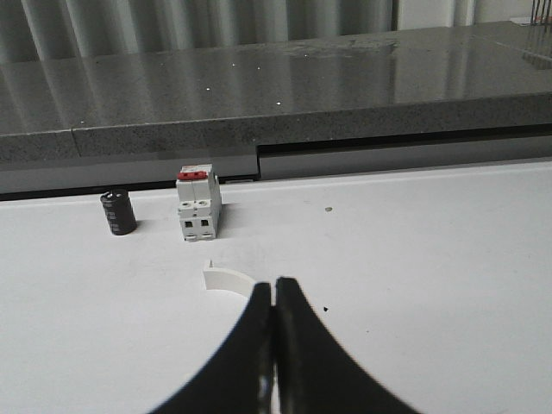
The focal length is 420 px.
**Question:** What's nearer the camera in this picture, point [389, 375] or point [529, 247]?
**Answer:** Point [389, 375] is in front.

**Question:** depth from camera for point [487, 23]
[centimetres]
**Answer:** The depth is 102.5cm.

**Question:** Find the distance between point [379, 117] and the camera. [centimetres]
**Answer:** Looks like 53.8cm.

**Question:** From the viewpoint of this shot, is point [232, 232] under 120cm away? (Y/N)
**Answer:** Y

**Question:** From this vantage point, how far off is point [191, 398]? [centimetres]
**Answer:** About 6.4cm from the camera.

**Question:** How far does point [124, 51] lie from the point of view of this shot? [centimetres]
**Answer:** Estimated at 103.3cm.

